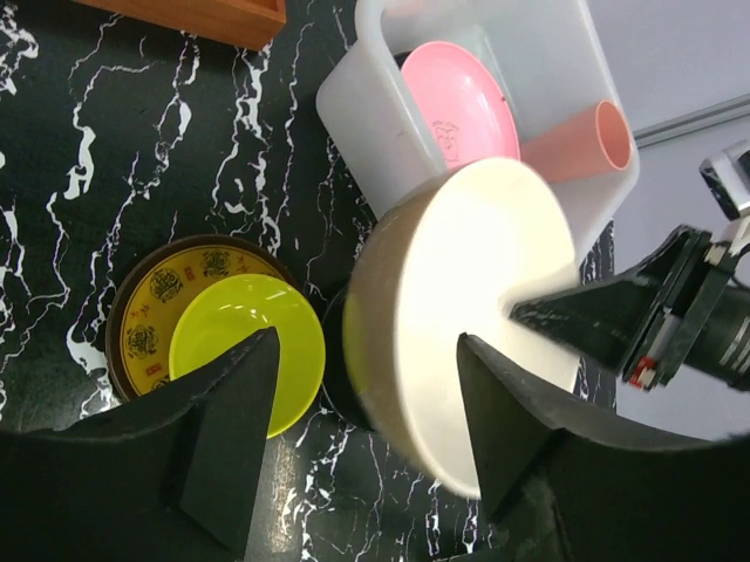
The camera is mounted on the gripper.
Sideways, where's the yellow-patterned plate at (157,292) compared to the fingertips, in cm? 15.4 to the left
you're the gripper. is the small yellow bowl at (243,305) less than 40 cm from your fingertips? Yes
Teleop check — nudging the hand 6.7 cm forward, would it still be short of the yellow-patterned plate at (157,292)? Yes
